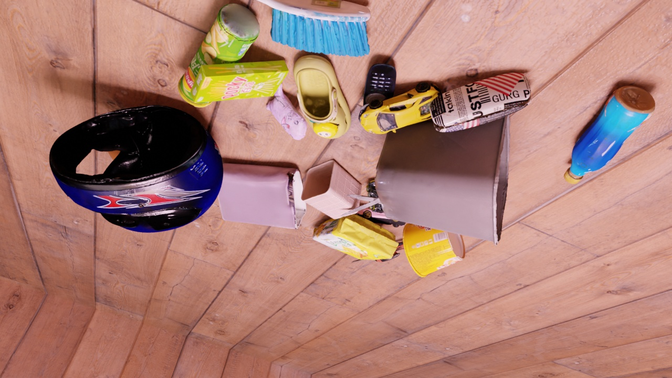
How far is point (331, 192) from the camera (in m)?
1.060
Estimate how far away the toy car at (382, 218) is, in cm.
119.5
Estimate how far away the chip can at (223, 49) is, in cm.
84.1
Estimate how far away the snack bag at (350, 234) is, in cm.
124.3
